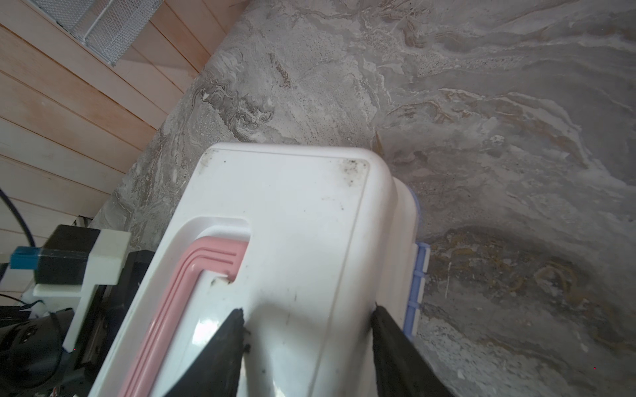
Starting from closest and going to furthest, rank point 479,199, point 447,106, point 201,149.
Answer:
point 479,199 → point 447,106 → point 201,149

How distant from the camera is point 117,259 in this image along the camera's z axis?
167 mm

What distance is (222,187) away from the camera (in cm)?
14.1

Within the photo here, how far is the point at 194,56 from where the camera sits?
1.946 ft

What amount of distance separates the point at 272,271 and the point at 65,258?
15.8cm

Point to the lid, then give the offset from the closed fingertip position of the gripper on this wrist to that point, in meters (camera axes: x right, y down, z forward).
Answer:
(292, 206), offset (-0.004, -0.045, 0.013)

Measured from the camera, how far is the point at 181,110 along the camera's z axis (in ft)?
1.673

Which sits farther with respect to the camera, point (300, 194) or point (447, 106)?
point (447, 106)

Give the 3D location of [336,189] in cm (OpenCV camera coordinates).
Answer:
(1.5, -0.2, 9.9)

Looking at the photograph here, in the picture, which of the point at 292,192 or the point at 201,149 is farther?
the point at 201,149

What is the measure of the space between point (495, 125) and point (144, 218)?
0.524 metres

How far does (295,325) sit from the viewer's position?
8.5 cm

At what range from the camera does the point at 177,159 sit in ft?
1.433

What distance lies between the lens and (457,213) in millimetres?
186

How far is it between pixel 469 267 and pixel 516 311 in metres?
0.034

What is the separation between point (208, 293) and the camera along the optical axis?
117 millimetres

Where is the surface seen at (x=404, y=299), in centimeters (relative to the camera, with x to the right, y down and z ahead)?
(4.8, 4.6, 10.4)

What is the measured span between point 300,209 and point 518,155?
7.78 inches
